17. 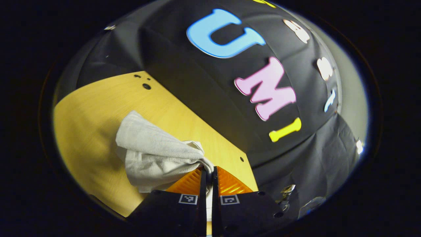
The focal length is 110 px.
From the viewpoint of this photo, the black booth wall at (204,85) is 51.9 cm away.
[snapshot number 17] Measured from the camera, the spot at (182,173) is 11.1 cm away.
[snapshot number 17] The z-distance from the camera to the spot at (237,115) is 61.7 cm.
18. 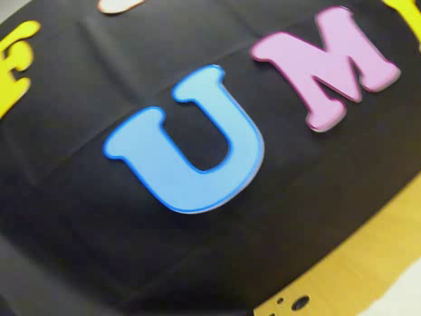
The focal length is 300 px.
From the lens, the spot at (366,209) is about 67.5 cm away.
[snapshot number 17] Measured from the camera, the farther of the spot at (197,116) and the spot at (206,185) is the spot at (197,116).
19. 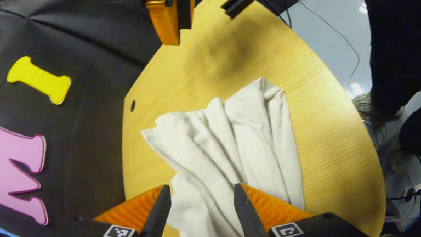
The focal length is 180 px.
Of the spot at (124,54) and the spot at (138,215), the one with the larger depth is the spot at (124,54).
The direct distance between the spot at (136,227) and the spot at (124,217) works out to 1.3 cm.
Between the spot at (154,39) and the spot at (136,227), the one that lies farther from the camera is the spot at (154,39).
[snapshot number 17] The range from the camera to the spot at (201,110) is 64.5 cm.
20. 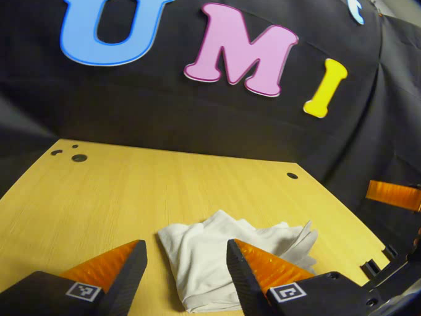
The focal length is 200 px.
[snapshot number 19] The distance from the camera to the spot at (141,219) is 8.4 cm.
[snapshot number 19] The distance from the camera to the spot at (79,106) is 53.2 cm.
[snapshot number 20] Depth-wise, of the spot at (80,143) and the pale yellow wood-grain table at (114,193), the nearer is the pale yellow wood-grain table at (114,193).
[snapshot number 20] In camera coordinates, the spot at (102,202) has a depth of 36.5 cm.
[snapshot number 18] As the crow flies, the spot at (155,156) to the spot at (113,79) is 22.7 cm.
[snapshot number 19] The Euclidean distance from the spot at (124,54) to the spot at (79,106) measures 38.0 cm.
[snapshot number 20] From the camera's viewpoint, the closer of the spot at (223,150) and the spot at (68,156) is the spot at (68,156).
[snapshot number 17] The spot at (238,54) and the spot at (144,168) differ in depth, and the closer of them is the spot at (144,168).
